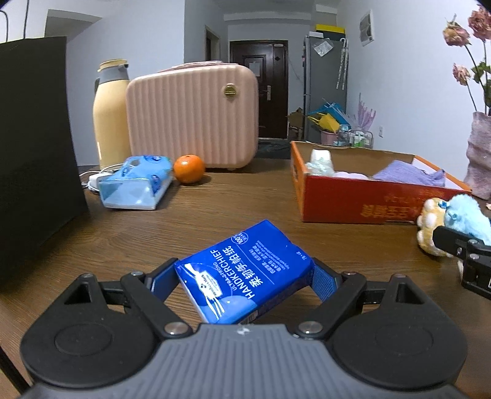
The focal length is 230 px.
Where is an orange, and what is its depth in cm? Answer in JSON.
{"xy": [189, 164], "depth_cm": 43.7}
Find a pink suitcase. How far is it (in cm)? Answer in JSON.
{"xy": [193, 114], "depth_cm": 45.7}
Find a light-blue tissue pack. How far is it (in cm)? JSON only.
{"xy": [135, 181], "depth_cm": 33.3}
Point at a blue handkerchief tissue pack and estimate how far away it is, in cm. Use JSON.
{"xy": [245, 270], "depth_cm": 12.8}
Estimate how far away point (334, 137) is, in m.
2.35
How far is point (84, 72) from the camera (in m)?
2.39
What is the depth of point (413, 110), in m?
1.08
